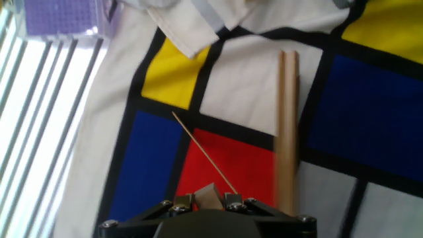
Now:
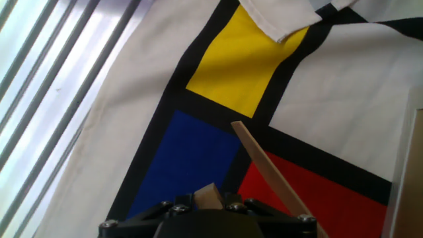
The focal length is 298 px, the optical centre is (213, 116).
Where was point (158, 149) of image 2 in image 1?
[129, 138]
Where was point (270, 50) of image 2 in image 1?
[189, 63]
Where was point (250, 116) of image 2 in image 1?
[187, 108]
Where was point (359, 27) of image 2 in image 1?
[241, 40]
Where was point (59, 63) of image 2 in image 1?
[57, 91]
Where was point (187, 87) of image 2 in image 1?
[141, 94]
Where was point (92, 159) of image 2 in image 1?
[88, 150]
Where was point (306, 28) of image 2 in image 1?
[209, 45]
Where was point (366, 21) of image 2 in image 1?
[251, 33]
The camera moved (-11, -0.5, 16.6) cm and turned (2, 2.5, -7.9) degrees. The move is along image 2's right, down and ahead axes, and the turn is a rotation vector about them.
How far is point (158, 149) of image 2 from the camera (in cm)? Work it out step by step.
Match in image 1: (129, 138)
Lens distortion: small
Without the rotation = (129, 138) rotated by (-2, -2.5, 7.9) degrees = (112, 136)
Parallax in x = 112 - 158 = -46 px
Pixels from centre = 112 - 213 = -101 px
Depth = (focal length * move right - pixels from centre * move ahead) / parallax = (298 * (-11) - (-101) * 16.6) / (-46) = (-3278 - (-1676.6)) / (-46) = -1601.4 / (-46) = 34.8 cm
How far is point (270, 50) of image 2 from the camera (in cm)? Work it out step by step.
Match in image 1: (189, 63)
Lens distortion: small
Without the rotation = (189, 63) rotated by (-2, -2.5, 7.9) degrees = (183, 70)
Parallax in x = 183 - 270 = -87 px
Pixels from centre = 183 - 213 = -30 px
Depth = (focal length * move right - pixels from centre * move ahead) / parallax = (298 * (-11) - (-30) * 16.6) / (-87) = (-3278 - (-498)) / (-87) = -2780 / (-87) = 32.0 cm
